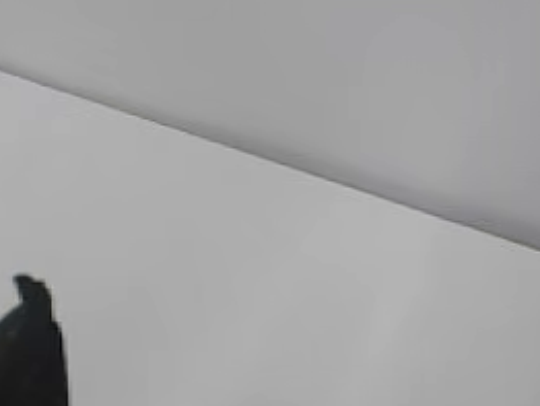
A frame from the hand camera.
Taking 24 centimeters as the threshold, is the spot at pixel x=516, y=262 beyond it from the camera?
yes

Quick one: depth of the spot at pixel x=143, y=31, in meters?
0.441 meters

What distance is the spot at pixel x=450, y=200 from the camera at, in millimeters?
428 millimeters

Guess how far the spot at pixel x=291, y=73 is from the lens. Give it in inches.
16.4 inches

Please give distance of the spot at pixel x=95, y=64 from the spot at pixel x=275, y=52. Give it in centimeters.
10.3 centimeters

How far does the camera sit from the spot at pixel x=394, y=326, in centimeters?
39.9 centimeters

